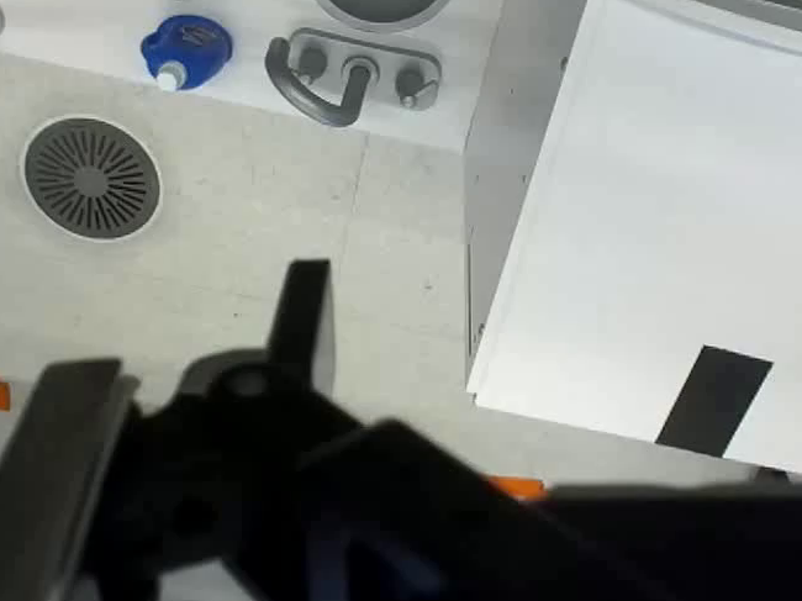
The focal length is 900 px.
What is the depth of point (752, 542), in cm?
8.9
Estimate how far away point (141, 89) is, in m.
1.408
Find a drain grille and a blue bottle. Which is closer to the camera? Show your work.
Drain grille: at (93, 184), depth: about 149.8 cm
Blue bottle: at (186, 51), depth: about 82.0 cm
Compare the depths: 82.0 < 149.8
Closer: blue bottle
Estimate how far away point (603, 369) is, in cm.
58.5
